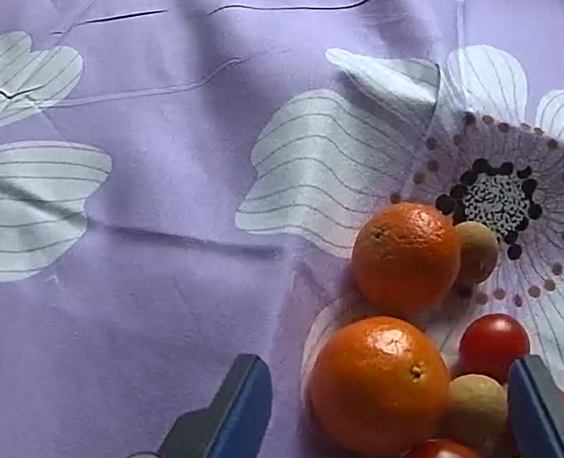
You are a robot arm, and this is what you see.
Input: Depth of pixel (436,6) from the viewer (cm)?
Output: about 32 cm
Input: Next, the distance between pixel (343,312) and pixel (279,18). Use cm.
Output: about 19 cm
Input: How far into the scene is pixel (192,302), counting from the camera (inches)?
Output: about 7 in
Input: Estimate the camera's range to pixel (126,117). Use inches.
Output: about 10 in
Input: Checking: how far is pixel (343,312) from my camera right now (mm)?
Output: about 195 mm
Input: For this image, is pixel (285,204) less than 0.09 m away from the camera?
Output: no
